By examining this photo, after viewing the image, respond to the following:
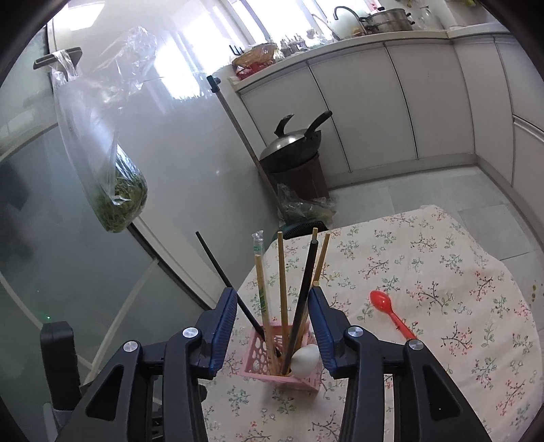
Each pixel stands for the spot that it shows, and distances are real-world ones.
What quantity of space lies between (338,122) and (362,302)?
913 mm

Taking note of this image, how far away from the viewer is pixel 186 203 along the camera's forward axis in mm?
586

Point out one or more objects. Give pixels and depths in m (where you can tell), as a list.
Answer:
- pink lattice holder (259,354): 0.245 m
- leaning black chopstick (304,292)
- red spoon (390,312): 0.270 m
- white spoon (306,360): 0.168 m

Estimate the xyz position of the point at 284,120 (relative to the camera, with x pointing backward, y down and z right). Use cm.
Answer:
(-76.4, -48.5, 4.6)

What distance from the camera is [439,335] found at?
0.205 m

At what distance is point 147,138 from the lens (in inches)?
18.10

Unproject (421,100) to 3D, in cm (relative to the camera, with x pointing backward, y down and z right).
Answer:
(-64.8, -67.0, 71.5)

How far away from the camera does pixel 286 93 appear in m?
0.852

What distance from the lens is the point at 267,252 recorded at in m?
0.555

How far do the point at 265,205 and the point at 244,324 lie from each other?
0.685 m

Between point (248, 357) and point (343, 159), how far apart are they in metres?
1.061

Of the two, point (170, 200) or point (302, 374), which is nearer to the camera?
point (302, 374)

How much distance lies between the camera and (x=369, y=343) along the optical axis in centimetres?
7.0

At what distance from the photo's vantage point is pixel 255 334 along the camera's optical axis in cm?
24.9

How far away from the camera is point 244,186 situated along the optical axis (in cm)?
86.3

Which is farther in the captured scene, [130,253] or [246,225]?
[246,225]

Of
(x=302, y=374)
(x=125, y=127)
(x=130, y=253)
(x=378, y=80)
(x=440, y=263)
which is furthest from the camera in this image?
(x=378, y=80)

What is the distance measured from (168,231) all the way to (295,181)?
646 millimetres
